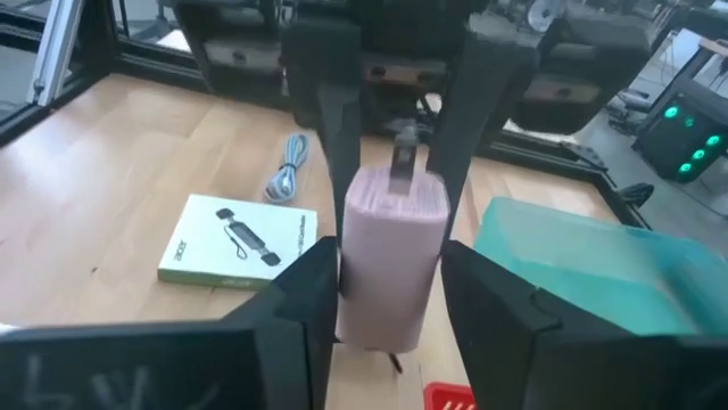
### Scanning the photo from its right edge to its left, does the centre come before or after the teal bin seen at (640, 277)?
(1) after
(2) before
1

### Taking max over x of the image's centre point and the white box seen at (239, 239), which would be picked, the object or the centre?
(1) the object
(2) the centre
2

